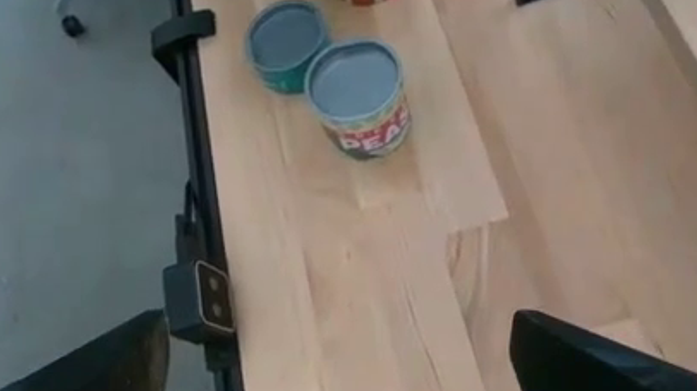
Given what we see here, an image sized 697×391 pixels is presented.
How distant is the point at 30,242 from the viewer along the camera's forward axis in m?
1.460

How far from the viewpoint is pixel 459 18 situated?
43.5 centimetres

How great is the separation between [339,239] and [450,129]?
0.109 m

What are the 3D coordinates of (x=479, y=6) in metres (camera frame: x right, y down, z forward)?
(0.096, -0.140, 0.436)

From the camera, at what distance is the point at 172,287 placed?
338mm

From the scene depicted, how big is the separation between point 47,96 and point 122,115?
313mm

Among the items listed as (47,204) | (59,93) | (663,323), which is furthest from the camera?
(59,93)

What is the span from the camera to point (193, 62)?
480 mm

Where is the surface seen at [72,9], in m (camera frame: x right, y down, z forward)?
(-0.910, -0.613, 1.798)

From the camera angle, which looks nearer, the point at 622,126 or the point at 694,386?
the point at 694,386

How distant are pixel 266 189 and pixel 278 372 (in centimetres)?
13.4

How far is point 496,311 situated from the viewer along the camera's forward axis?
343 millimetres

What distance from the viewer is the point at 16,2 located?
1888 mm

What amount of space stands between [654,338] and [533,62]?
0.197 meters

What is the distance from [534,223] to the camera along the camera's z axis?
1.182 feet

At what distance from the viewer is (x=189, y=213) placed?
1.293ft

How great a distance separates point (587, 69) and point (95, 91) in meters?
1.557

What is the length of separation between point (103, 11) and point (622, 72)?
1.755 meters

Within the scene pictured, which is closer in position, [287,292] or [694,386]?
[694,386]

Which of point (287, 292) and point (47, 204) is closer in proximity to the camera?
point (287, 292)

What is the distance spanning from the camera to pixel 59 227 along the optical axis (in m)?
1.459

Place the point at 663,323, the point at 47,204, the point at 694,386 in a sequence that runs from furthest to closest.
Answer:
1. the point at 47,204
2. the point at 663,323
3. the point at 694,386

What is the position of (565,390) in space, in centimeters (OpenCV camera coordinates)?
(3.5, 3.2, 9.2)
